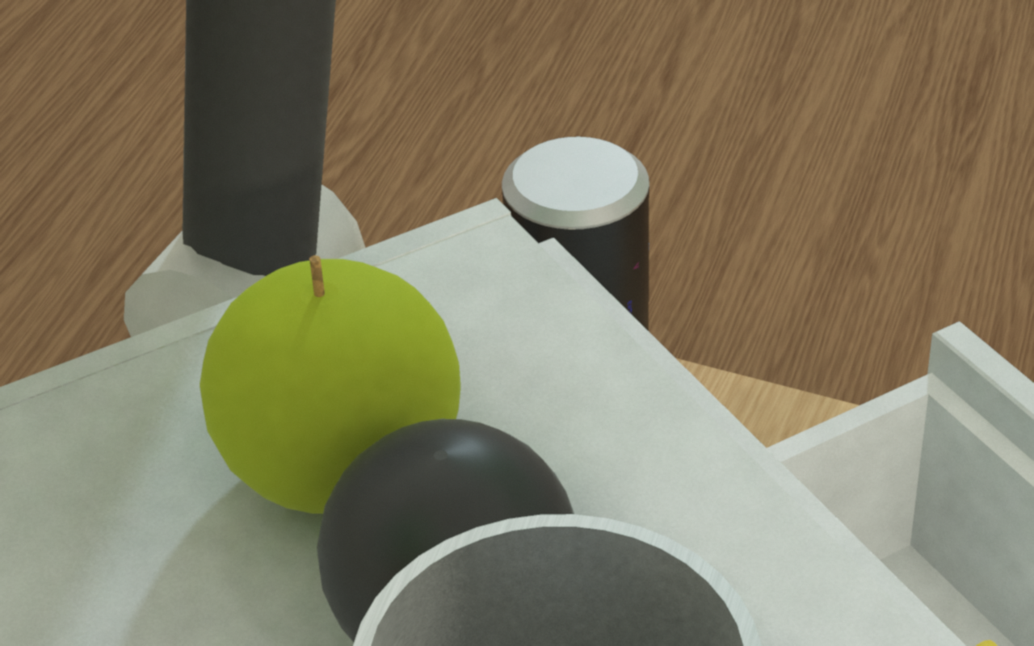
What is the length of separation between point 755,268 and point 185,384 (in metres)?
1.426

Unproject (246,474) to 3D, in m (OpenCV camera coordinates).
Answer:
(-0.062, 0.035, 0.481)

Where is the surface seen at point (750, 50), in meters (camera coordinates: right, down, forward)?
(0.248, -0.289, 2.213)

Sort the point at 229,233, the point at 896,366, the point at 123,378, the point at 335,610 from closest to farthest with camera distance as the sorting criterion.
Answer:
the point at 335,610 < the point at 123,378 < the point at 229,233 < the point at 896,366

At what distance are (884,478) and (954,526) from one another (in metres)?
0.030

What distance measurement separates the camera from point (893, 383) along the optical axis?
1803 mm

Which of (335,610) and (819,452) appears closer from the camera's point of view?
(335,610)

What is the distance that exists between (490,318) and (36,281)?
1470 millimetres

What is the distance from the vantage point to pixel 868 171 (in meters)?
2.040

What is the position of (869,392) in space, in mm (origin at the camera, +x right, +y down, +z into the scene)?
(303, 60, 1796)

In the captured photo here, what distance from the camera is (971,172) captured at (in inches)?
80.04

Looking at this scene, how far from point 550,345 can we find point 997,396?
0.218 meters

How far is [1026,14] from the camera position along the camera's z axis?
224.6 cm

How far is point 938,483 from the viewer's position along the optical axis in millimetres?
740

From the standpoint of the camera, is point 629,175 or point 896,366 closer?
point 629,175

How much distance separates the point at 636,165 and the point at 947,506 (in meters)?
0.164

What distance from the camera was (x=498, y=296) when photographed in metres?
0.563

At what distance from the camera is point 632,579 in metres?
0.381

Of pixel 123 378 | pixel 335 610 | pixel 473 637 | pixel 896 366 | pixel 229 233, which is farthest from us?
pixel 896 366

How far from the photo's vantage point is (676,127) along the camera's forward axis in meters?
2.110

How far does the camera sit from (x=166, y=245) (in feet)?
6.537
